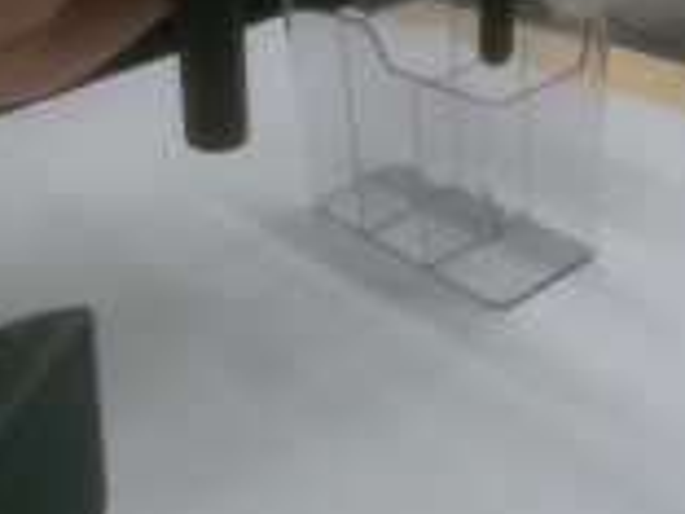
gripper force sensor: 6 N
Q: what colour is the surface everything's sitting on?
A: the surface is white.
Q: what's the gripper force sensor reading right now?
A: 6 N
Q: how far away is the holder at <450, 147> from the camera in this shot
A: 34.8 centimetres
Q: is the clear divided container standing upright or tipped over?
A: standing upright
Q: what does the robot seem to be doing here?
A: it seems to be reaching toward a container on the table, maybe to grab it or put something in it.
Q: How far does pixel <656, 41> lie from the point of view of this shot?
A: 226.9 centimetres
Q: How far into the scene is pixel <292, 129>, counting from the camera?
A: 52.4 centimetres
